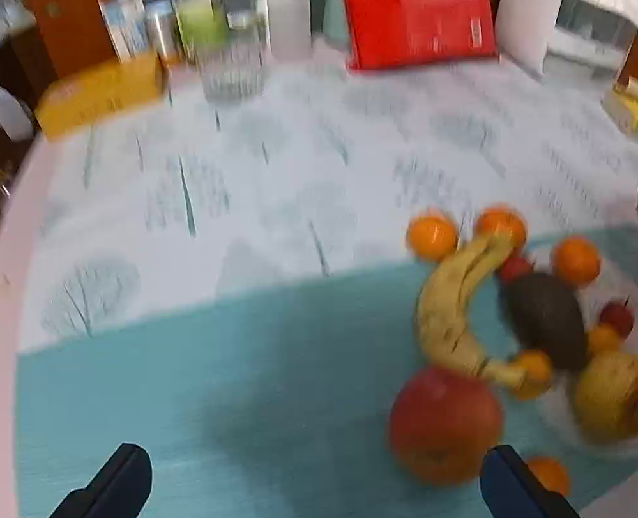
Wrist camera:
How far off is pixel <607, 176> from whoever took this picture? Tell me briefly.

Around 41.8 centimeters.

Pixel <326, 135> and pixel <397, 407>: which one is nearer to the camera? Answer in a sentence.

It looks like pixel <397, 407> is nearer.

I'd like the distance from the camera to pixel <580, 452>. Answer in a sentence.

It's about 21.4 centimeters away.

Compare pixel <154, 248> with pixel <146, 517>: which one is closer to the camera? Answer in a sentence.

That's pixel <146, 517>.

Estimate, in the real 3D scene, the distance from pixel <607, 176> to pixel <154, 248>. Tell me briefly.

About 54.7 centimeters, straight-line.

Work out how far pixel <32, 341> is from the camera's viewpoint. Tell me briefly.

26.5 centimeters.

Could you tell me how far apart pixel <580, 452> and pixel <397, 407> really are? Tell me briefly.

Estimated: 16.1 centimeters.

